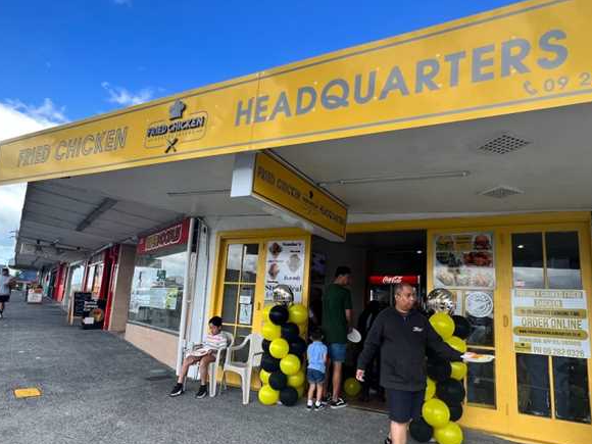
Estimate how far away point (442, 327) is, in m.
3.561
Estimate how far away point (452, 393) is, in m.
3.408
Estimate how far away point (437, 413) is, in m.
3.340
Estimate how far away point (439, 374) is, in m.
3.424
